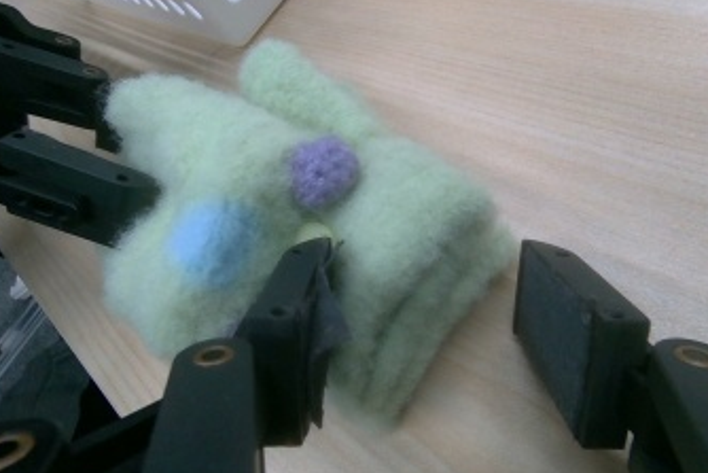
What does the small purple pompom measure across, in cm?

That'd be about 1.3 cm.

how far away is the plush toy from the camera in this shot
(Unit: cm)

9.2 cm or so.

